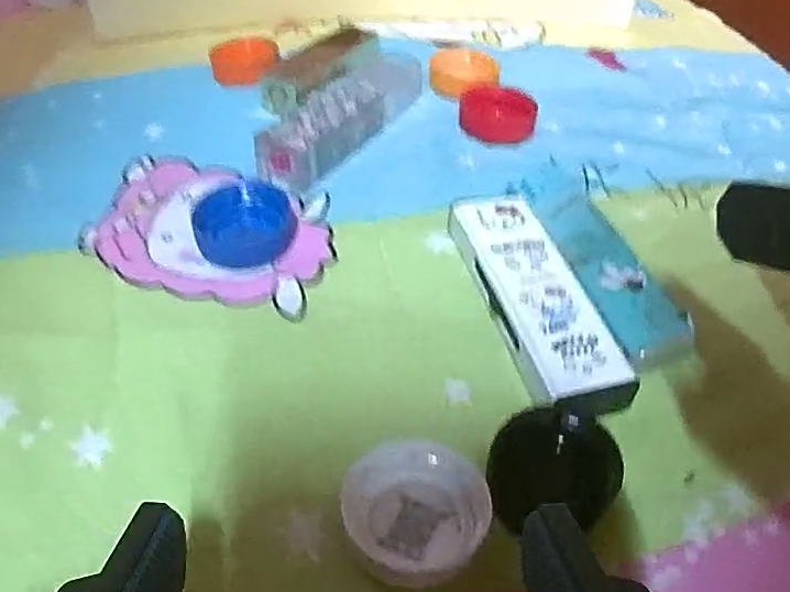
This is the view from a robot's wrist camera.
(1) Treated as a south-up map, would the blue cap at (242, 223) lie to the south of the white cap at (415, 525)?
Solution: yes
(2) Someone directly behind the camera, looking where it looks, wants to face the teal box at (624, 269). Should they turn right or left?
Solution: right
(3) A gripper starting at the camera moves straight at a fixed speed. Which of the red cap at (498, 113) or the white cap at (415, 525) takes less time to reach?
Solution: the white cap
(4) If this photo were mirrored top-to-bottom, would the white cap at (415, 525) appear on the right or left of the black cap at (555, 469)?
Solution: left
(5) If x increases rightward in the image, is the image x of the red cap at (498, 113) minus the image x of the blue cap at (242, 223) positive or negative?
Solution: positive
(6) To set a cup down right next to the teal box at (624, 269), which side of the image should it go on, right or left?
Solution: right
